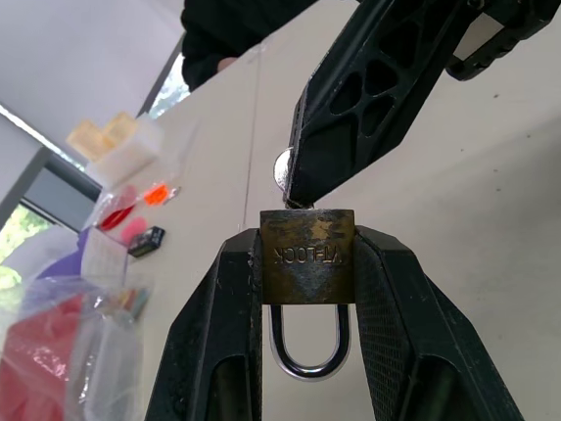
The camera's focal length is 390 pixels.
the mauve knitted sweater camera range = not visible
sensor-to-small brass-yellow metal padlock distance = 0.10 m
